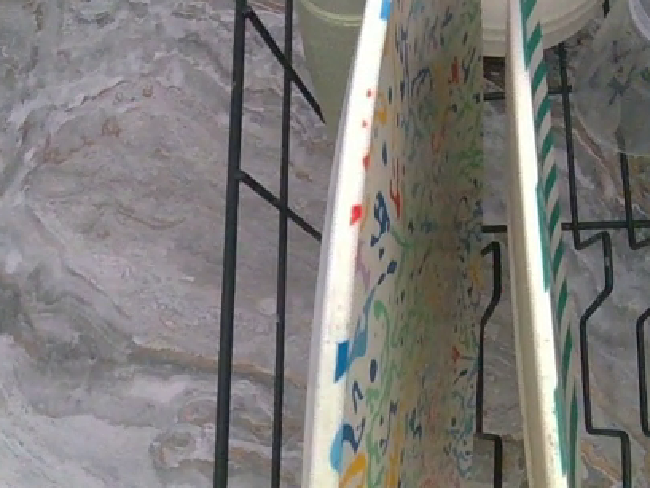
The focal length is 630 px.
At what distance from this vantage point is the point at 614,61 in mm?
291

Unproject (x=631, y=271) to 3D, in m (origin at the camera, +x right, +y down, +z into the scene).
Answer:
(0.163, 0.015, 0.336)

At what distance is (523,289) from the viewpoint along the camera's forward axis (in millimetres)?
100

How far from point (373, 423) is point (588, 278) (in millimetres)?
275

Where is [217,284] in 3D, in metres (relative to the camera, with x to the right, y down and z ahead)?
(-0.065, 0.025, 0.374)

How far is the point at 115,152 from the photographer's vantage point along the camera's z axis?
0.41 meters

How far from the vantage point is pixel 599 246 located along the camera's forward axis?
343 millimetres

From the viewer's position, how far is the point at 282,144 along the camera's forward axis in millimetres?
378

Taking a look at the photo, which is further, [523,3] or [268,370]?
[268,370]

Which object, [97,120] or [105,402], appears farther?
[97,120]

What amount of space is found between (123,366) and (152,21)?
0.777 ft

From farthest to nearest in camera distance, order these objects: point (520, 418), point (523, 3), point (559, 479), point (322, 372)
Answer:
1. point (520, 418)
2. point (523, 3)
3. point (559, 479)
4. point (322, 372)

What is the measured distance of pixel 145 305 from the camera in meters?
0.38

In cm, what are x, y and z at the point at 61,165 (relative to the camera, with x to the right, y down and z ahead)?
(-17.7, -5.3, 41.9)

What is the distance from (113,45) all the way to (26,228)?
14.0 cm

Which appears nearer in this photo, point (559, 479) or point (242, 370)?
point (559, 479)

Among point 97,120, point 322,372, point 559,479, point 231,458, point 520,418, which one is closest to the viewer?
point 322,372

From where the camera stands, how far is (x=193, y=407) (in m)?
0.35

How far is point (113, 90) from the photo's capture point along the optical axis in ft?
1.41

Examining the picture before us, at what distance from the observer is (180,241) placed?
0.39 m

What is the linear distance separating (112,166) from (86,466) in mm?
190

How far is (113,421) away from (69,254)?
113mm

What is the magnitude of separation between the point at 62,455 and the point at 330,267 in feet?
1.16
